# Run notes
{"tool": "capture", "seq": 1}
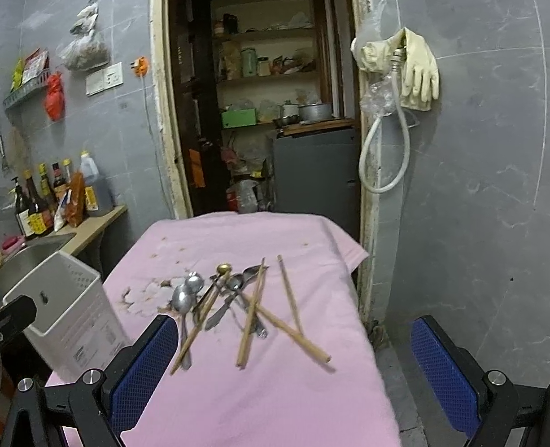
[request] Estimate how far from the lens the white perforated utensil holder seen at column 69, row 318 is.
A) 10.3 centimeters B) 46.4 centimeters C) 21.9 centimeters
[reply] C) 21.9 centimeters
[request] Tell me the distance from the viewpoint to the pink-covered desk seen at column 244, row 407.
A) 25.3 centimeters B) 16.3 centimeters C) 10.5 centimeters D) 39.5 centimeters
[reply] A) 25.3 centimeters
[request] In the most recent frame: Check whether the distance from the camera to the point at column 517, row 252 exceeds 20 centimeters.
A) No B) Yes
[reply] B) Yes
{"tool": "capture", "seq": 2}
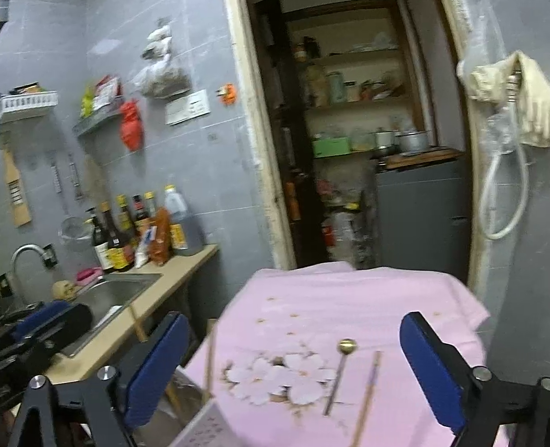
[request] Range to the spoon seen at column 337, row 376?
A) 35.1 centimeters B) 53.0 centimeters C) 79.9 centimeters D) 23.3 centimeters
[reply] A) 35.1 centimeters
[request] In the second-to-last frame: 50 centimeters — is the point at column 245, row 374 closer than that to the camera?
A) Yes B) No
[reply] A) Yes
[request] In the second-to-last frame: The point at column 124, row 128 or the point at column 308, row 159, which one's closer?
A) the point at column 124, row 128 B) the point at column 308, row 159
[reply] A) the point at column 124, row 128
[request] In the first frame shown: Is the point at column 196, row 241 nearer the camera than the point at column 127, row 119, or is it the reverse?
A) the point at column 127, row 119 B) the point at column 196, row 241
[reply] B) the point at column 196, row 241
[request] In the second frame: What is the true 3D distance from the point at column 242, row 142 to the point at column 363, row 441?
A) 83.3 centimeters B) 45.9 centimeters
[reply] A) 83.3 centimeters
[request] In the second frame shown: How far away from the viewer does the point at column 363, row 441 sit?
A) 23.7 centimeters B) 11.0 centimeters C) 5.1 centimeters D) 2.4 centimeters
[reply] A) 23.7 centimeters
